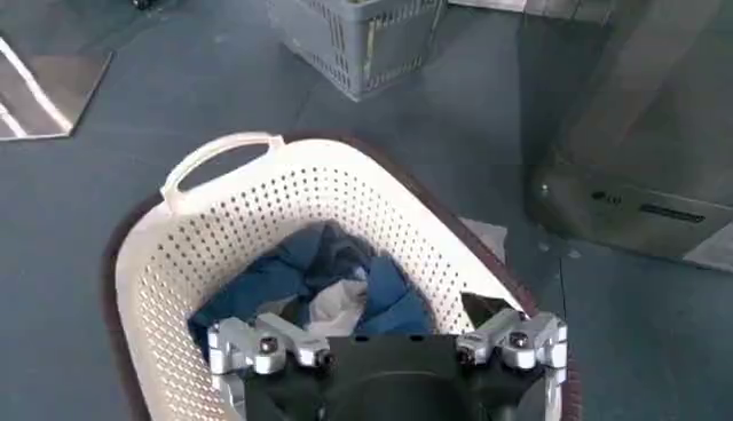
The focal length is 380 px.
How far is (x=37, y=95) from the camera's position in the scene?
0.883 meters

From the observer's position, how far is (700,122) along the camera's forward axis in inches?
17.34

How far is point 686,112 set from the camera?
43.7 cm

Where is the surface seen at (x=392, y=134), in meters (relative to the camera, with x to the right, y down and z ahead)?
(0.053, -0.175, 0.819)

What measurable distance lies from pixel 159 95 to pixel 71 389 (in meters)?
0.667

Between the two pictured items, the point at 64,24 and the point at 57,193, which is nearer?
the point at 57,193

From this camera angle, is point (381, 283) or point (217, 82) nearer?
point (381, 283)

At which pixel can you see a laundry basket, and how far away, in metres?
(230, 229), 0.479 metres

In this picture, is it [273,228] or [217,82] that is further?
[217,82]

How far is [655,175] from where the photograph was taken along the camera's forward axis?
20.05 inches

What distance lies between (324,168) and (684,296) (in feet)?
1.926

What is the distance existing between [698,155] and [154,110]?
100.0 cm

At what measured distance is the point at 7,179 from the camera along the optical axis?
72.1cm

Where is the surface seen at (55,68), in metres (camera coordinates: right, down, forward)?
(-0.797, -0.377, 0.959)

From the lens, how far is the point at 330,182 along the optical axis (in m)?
0.492

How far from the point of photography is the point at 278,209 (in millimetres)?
500

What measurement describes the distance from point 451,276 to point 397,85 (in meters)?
0.660

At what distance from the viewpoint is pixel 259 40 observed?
1.073 metres
